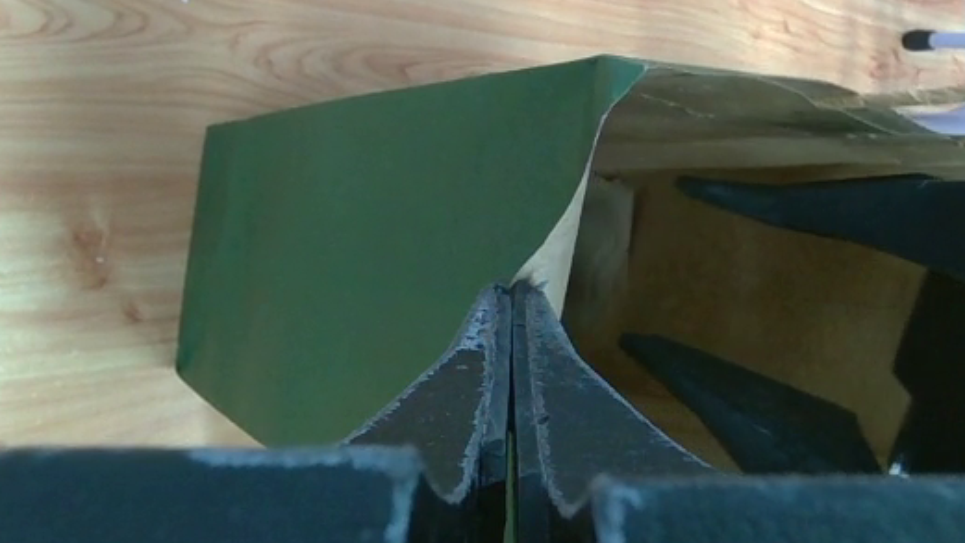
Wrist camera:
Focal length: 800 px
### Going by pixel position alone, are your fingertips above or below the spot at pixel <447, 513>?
The fingertips appear above the spot at pixel <447, 513> in the image.

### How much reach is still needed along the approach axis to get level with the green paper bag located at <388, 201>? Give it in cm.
Still 5.4 centimeters.

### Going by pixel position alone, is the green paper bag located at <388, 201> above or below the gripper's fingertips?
In the frame, the green paper bag located at <388, 201> is above the gripper's fingertips.

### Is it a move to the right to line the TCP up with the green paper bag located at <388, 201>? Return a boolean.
False

